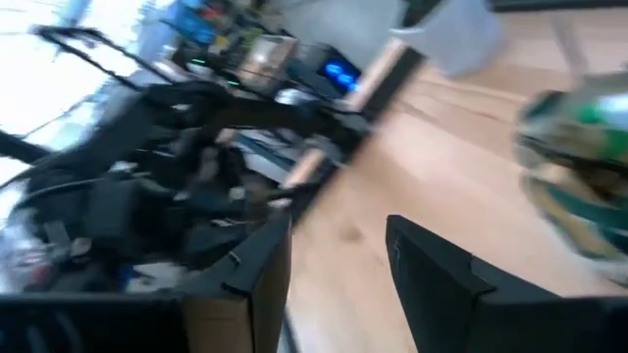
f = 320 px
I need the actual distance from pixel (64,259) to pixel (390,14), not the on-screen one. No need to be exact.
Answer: Close to 325 centimeters.
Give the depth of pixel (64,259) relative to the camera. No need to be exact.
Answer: 27 centimeters, roughly.
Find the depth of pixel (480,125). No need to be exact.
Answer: About 50 centimeters from the camera.
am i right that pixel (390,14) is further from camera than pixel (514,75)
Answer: Yes.
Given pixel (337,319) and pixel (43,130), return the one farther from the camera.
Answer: My answer is pixel (43,130).
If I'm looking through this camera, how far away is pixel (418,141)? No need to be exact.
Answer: 59 centimeters.
